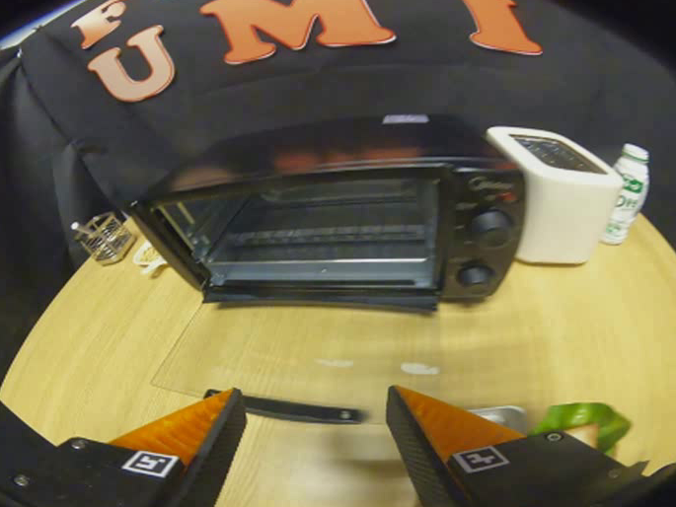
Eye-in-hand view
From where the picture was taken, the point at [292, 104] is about 22.0 in away.
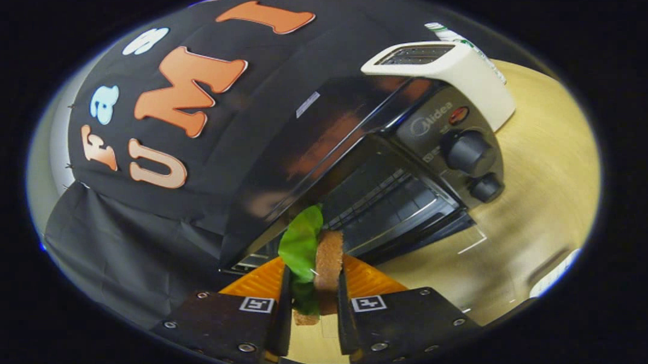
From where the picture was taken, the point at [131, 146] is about 12.3 in away.
